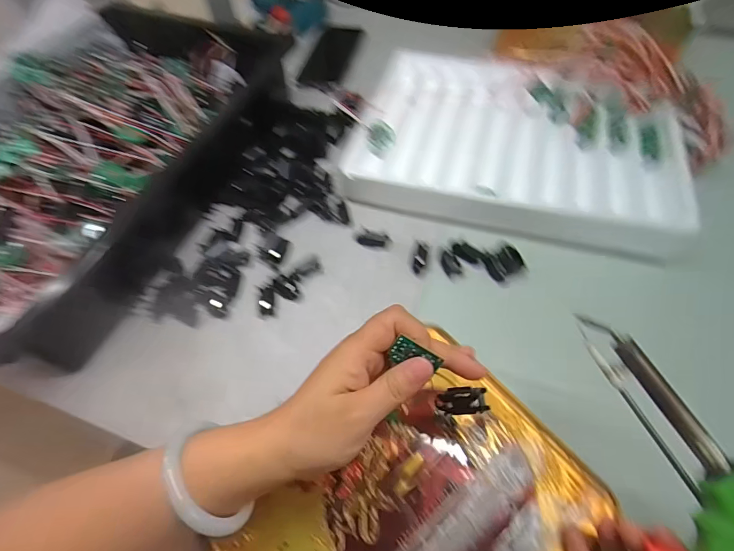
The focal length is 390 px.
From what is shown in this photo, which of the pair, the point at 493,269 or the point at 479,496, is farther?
the point at 493,269

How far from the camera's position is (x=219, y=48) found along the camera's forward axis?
0.484 m

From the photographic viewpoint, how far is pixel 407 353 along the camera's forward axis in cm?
21.6

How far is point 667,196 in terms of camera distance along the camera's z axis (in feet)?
1.293

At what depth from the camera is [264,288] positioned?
1.257ft

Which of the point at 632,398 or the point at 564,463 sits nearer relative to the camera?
the point at 632,398

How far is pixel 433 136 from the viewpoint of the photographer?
474 mm

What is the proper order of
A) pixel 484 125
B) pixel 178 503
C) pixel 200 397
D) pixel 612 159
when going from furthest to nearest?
pixel 484 125 > pixel 612 159 > pixel 200 397 > pixel 178 503

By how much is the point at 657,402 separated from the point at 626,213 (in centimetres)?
21.7

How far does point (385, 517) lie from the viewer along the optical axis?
0.266 meters

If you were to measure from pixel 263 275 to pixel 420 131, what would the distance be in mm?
262

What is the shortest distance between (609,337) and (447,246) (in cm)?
18.0

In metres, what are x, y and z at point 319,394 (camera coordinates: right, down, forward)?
(-0.026, 0.064, 0.209)

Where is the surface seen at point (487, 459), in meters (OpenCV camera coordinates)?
(0.088, 0.135, 0.283)

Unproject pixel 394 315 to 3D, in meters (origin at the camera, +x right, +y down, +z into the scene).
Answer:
(0.016, 0.022, 0.217)

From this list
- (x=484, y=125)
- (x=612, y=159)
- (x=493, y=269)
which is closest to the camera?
(x=493, y=269)

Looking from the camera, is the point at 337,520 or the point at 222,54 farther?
the point at 222,54

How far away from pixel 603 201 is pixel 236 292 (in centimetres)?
38.3

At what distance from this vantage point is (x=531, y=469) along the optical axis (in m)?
0.278

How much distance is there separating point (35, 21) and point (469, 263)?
0.602 metres

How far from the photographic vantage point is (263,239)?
415 millimetres

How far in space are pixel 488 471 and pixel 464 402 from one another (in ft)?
0.215

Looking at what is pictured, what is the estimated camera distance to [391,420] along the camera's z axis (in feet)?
0.991
